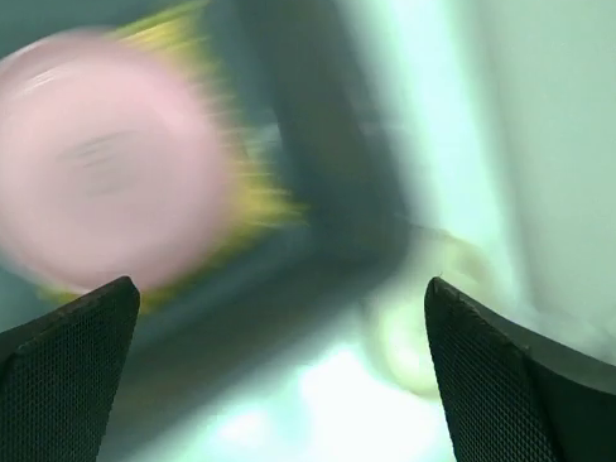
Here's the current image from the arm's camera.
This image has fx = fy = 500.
Out of point column 444, row 197 and point column 279, row 354, which one is the farther away?
a: point column 444, row 197 b: point column 279, row 354
=> a
How big is the depth gap between point column 1, row 85 and point column 496, row 451?
a: 9 centimetres b: 5 centimetres c: 24 centimetres d: 15 centimetres
=> c
What distance separates point column 366, row 234 from the camera?
a: 26 centimetres b: 43 centimetres
=> b
